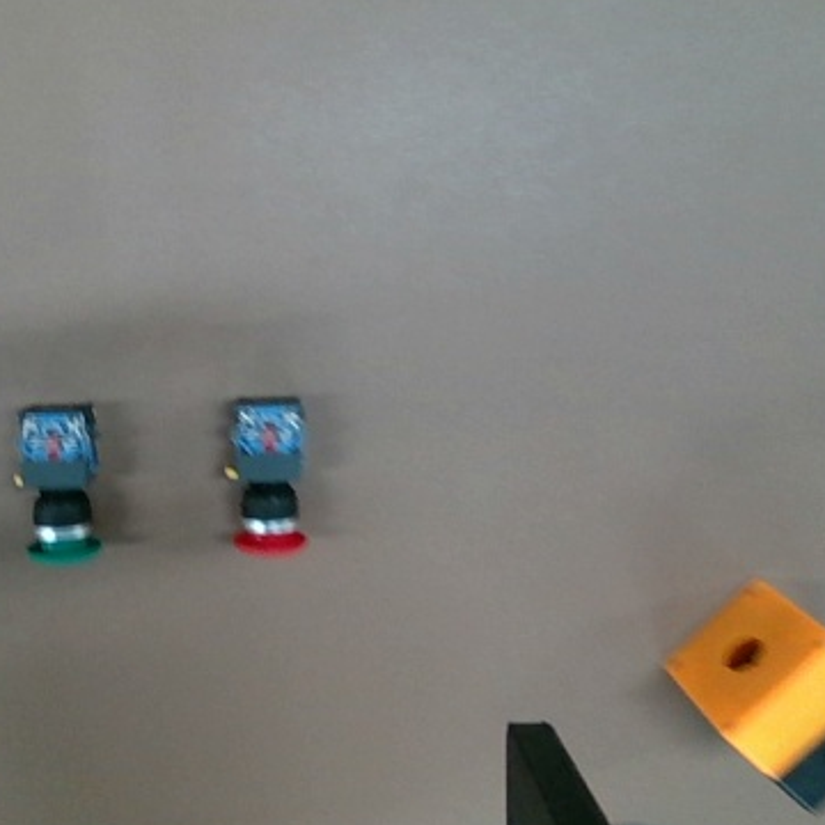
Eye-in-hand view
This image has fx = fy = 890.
1. How far do I shift left or right to line up with the orange block seen at (782, 688) (mm)?
241 millimetres right, more or less.
2. From the tips of the fingers, how far forward along the approach axis is the orange block seen at (782, 688) (mm)?
Close to 245 millimetres.
